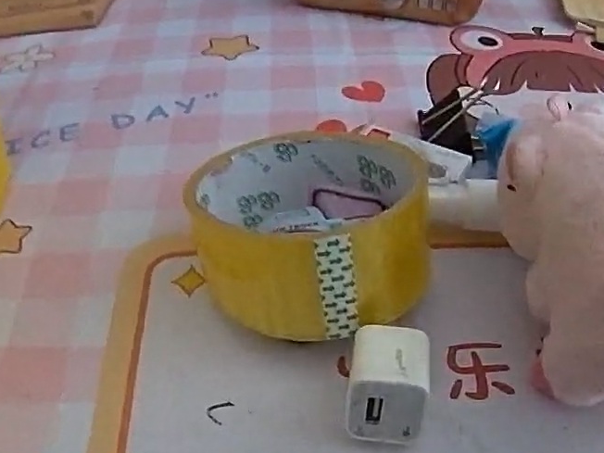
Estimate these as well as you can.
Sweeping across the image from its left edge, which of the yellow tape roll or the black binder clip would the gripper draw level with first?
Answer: the yellow tape roll
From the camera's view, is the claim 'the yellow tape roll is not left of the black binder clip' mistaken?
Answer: yes
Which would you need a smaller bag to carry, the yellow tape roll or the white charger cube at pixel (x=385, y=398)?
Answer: the white charger cube
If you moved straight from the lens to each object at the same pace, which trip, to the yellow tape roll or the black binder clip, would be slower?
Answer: the black binder clip
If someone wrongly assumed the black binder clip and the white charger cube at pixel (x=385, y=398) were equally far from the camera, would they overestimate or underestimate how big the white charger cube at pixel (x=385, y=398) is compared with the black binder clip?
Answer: overestimate
